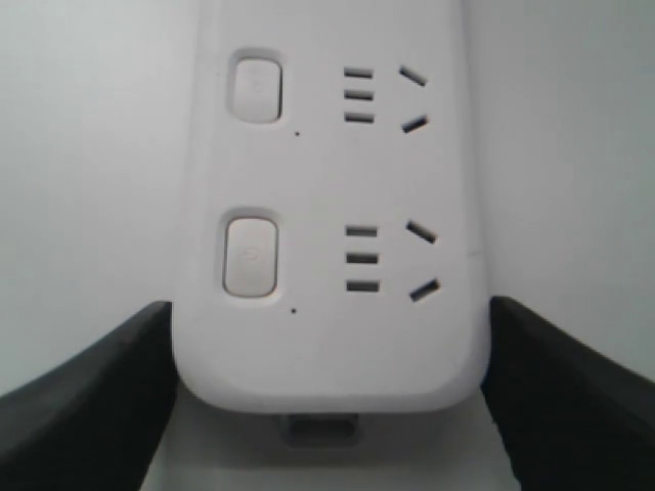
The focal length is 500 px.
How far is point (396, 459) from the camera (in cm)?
12.9
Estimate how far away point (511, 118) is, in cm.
16.3
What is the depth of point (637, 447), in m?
0.067
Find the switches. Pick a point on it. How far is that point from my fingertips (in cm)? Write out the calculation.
Where the fingertips would meet: pixel (332, 356), depth ≈ 12.0 cm
Switches: pixel (252, 256), depth ≈ 10.8 cm
Forward = object depth - fingertip depth = 10.8 - 12.0 = -1.2 cm
Right of the fingertips ≈ -1.7 cm
Down from the fingertips ≈ -2.5 cm
Distance = √(forward² + right² + down²) = √((-1.2)² + (-1.7)² + (-2.5)²) = 3.3 cm
